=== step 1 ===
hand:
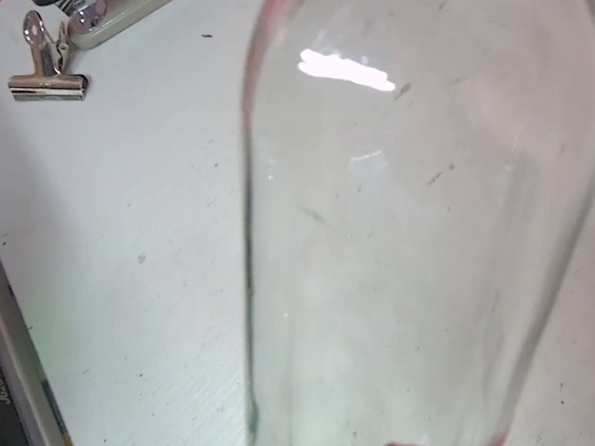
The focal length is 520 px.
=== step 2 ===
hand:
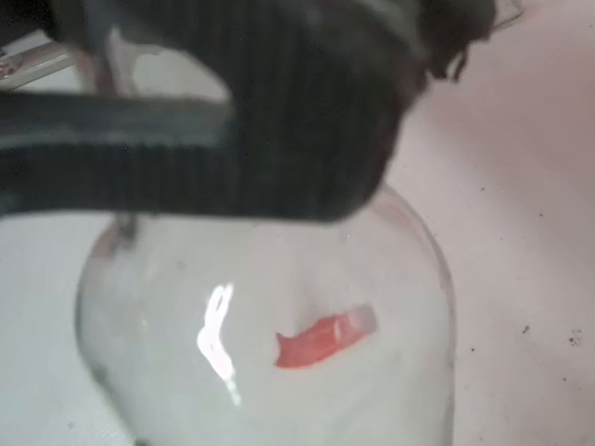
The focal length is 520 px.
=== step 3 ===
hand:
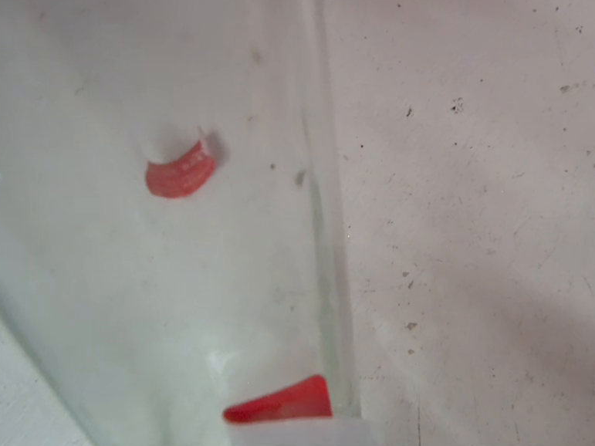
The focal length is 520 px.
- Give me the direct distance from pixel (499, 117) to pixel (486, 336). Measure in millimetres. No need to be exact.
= 98
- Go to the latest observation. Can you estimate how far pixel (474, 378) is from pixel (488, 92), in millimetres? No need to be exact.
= 127
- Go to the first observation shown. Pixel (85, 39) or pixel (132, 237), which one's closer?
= pixel (132, 237)
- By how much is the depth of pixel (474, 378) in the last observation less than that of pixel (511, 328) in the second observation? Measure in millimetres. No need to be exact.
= 51
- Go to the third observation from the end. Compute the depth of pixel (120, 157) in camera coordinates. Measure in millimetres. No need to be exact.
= 343
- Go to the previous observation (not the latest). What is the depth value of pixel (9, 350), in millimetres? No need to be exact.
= 357
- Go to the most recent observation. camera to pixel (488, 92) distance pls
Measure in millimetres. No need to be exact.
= 240
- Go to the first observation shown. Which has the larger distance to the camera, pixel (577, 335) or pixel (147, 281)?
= pixel (147, 281)
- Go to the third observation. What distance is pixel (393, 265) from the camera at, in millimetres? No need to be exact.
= 223
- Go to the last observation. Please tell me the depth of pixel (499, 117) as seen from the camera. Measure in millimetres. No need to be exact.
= 235
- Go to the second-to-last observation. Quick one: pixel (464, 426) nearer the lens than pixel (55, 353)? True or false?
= true
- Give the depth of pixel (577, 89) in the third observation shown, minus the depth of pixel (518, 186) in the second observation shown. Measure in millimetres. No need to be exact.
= -56
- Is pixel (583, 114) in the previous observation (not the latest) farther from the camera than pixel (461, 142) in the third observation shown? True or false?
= true
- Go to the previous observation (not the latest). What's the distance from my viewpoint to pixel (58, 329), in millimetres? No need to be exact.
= 351
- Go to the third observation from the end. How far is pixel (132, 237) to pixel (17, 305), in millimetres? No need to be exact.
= 85
